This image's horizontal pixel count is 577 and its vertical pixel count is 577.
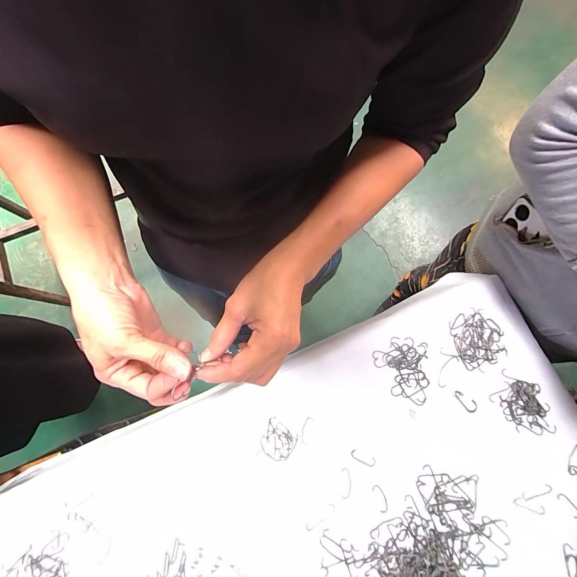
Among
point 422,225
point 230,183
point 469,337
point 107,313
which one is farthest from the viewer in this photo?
point 422,225

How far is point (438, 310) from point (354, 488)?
277mm

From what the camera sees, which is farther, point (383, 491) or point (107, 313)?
point (383, 491)

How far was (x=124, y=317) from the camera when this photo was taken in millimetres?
215

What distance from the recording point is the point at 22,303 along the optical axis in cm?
116.9

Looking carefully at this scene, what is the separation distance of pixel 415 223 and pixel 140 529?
133.3 cm

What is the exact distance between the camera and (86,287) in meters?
0.220

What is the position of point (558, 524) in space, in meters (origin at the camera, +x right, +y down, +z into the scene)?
(0.355, 0.311, 0.369)

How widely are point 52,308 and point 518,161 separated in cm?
156.4

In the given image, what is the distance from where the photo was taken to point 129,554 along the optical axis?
14.21 inches

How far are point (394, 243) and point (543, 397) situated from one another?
3.060ft

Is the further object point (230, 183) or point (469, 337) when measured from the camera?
point (469, 337)

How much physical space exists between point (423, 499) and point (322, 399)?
0.181 meters

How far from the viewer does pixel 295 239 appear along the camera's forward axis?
0.825 feet

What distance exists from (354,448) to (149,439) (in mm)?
299

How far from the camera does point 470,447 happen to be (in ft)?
1.263

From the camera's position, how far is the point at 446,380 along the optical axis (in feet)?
1.318

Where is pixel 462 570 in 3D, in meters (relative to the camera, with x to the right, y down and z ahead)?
(0.221, 0.358, 0.355)

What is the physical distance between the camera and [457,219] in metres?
1.252

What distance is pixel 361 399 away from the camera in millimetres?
399

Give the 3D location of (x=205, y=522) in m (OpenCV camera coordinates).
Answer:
(-0.110, 0.310, 0.370)

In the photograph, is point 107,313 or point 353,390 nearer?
point 107,313

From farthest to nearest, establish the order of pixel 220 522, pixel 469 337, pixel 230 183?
pixel 469 337, pixel 220 522, pixel 230 183
